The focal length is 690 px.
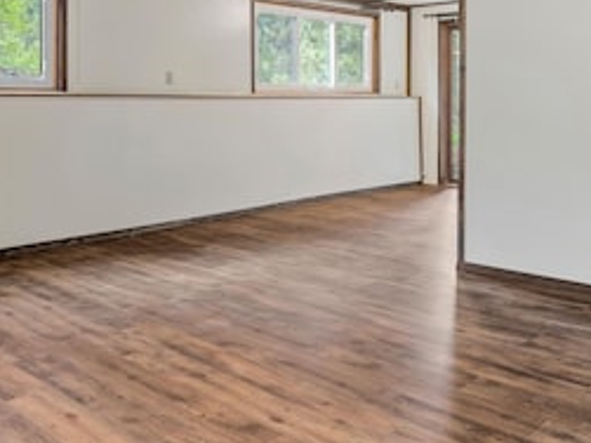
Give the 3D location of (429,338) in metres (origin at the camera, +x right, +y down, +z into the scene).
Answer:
(0.66, 0.55, 3.54)

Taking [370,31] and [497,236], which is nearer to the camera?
[497,236]

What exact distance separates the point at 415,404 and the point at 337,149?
17.9 ft

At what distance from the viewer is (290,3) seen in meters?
7.44

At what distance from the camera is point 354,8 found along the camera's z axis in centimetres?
818

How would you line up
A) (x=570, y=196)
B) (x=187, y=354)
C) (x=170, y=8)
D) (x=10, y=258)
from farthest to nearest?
(x=170, y=8)
(x=10, y=258)
(x=570, y=196)
(x=187, y=354)

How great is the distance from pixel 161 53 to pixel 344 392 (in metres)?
4.24

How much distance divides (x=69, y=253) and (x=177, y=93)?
6.15ft

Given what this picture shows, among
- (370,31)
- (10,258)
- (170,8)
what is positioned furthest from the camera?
(370,31)

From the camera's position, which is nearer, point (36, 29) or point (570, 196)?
point (570, 196)

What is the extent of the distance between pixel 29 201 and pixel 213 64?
2.28 metres

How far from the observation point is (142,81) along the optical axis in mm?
6149

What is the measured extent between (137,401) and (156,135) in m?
3.65

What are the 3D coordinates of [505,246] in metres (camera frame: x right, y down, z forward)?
(1.34, 0.13, 4.53)

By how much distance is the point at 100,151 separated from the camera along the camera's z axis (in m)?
5.74

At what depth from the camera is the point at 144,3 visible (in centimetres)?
603

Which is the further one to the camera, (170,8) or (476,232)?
(170,8)

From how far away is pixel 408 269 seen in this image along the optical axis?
4908mm

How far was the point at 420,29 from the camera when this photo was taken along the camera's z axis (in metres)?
8.91

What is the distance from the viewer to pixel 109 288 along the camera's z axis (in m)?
4.43

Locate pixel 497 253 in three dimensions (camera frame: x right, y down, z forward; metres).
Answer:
(1.31, 0.18, 4.57)

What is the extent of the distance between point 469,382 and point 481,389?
0.08 m

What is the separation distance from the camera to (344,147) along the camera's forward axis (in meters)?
8.12
